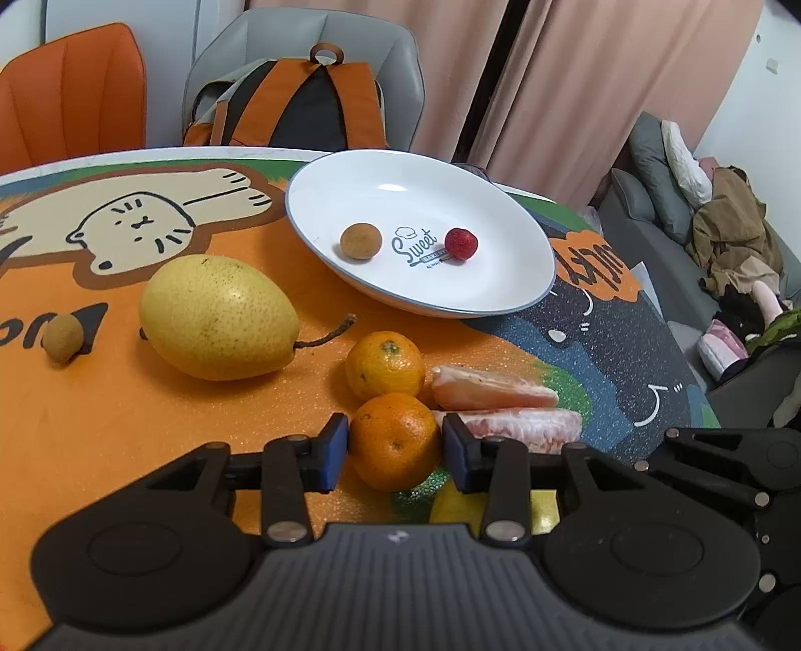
From the lens, the white plate at pixel (x=501, y=211) is about 32 cm away.
In this photo, of the mandarin at pixel (x=394, y=441) and the strawberry at pixel (x=461, y=244), the more distant one is the strawberry.
The camera's distance to the longan at pixel (x=361, y=241) comes out to 25 cm.
A string stretched from the longan at pixel (x=361, y=241) to the mandarin at pixel (x=394, y=441) would measure 15 cm.
